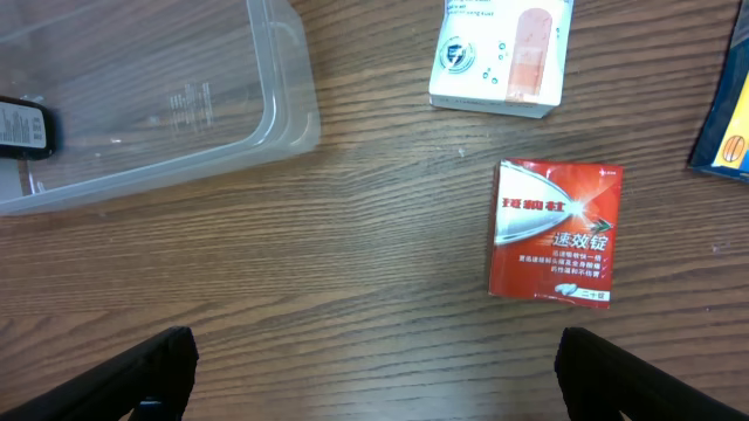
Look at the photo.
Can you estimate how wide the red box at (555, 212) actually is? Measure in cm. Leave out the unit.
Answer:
7.0
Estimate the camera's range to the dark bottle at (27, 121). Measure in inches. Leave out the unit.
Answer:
12.8
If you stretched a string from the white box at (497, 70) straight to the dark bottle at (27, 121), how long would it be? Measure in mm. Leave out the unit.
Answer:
387
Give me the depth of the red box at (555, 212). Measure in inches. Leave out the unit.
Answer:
9.0
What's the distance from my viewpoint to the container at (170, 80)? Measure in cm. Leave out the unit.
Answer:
32.2
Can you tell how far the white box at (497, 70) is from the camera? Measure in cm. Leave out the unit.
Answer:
22.7
